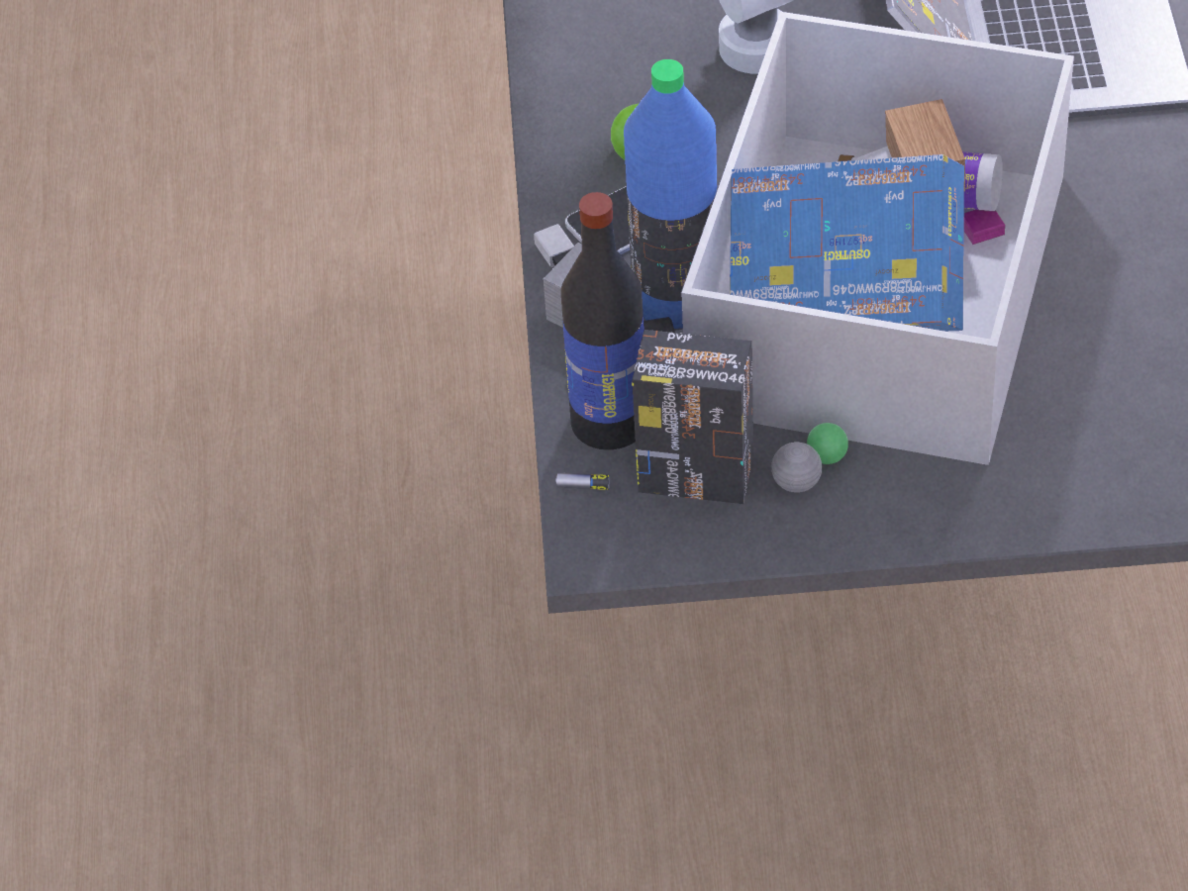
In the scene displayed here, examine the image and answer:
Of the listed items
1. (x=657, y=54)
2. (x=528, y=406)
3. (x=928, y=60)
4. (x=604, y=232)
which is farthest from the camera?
(x=528, y=406)

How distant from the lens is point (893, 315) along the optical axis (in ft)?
10.19

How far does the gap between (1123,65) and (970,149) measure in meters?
0.22

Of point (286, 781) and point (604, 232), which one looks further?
point (286, 781)

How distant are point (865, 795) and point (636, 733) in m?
0.29

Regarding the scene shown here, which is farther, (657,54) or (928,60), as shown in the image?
(657,54)

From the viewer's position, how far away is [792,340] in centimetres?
310.0

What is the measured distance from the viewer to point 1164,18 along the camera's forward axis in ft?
11.60

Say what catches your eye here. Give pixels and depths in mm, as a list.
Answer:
- block (982,226): 3337 mm
- battery (583,481): 3153 mm

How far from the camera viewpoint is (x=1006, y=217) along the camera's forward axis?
11.050 feet

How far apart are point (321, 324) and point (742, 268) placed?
135.0 cm

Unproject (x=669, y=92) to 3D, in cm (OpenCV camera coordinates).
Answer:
(7.1, -33.1, 308.7)

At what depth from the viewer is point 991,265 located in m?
3.33

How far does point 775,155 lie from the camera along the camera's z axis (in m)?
3.42

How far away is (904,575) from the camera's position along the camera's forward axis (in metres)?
3.10

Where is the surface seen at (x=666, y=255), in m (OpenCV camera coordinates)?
(0.071, -0.185, 3.214)

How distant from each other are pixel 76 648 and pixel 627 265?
1.30 metres

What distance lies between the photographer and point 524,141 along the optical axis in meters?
3.48
